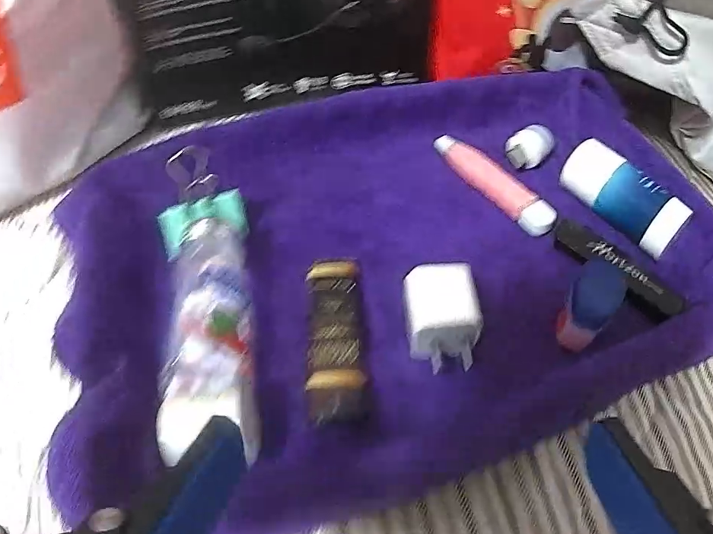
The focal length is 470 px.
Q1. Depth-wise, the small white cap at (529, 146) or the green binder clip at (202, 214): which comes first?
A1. green binder clip

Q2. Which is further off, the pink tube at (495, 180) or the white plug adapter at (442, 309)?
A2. pink tube

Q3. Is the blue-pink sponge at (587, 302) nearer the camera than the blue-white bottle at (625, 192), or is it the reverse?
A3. blue-pink sponge

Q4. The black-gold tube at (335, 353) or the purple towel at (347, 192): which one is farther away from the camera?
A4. purple towel

